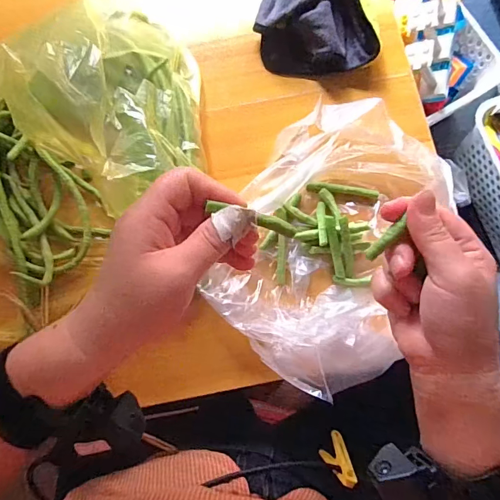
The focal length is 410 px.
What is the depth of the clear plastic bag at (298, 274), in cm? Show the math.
Opposite edges: (382, 100), (264, 361)
True size ≈ 27.8 cm
Size in the image = √((382 − 264)² + (361 − 100)²) = 286 px
Depth = focal length × true size / size in the image = 410 × 27.8 / 286 = 39.9 cm
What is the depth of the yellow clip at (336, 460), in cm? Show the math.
Opposite edges: (331, 431), (352, 488)
True size ≈ 6.1 cm
Size in the image = √((352 − 331)² + (488 − 431)²) = 61 px
Depth = focal length × true size / size in the image = 410 × 6.1 / 61 = 41.0 cm
